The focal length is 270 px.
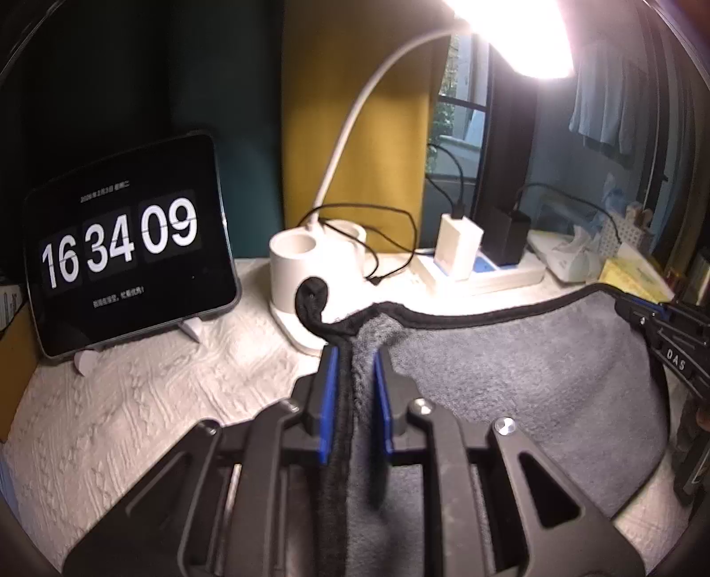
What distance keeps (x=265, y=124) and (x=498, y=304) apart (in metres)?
0.31

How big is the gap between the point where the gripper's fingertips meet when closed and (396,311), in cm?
3.2

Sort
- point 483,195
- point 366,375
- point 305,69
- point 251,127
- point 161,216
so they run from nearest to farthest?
point 366,375, point 305,69, point 161,216, point 251,127, point 483,195

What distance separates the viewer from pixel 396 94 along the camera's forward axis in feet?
0.62

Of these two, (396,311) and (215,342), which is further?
(215,342)

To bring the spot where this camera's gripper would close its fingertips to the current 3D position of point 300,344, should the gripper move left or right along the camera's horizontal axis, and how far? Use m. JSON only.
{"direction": "left", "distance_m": 0.042}

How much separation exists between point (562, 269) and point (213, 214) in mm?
437

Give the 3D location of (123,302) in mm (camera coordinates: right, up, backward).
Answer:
(-212, -15, -186)

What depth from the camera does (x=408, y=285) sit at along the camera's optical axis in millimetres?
297

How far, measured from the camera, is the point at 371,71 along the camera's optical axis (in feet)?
0.58

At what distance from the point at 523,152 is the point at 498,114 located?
79 mm

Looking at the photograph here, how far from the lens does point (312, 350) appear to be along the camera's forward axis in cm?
21.3

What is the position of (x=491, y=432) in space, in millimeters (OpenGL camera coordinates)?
(41, -43, -64)

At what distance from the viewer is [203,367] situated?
19.0cm

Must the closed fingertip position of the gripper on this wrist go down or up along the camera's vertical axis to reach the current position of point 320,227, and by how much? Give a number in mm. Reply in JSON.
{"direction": "up", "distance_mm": 89}

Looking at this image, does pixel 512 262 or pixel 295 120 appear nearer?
pixel 295 120

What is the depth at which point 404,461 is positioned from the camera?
0.215ft

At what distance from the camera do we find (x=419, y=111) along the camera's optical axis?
0.20 meters

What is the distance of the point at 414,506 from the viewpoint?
0.08 m

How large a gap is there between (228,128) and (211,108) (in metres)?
0.03

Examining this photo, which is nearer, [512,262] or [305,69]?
[305,69]

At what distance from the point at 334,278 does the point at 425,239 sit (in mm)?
180

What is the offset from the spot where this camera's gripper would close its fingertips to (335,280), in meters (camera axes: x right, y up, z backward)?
(-0.014, 0.041, -0.106)

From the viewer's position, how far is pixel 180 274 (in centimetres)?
21.3

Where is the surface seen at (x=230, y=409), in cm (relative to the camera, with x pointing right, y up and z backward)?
(-8.6, -8.6, -16.5)

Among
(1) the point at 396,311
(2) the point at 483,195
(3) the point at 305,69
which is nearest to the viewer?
(1) the point at 396,311

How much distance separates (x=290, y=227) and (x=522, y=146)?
0.41 meters
